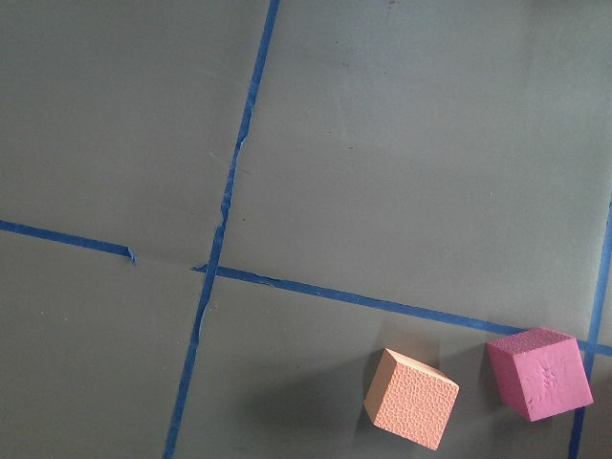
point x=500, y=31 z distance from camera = 475 mm
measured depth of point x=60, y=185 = 462 mm
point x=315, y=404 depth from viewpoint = 447 mm
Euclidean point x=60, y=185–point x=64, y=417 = 236 mm
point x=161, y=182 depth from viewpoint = 462 mm
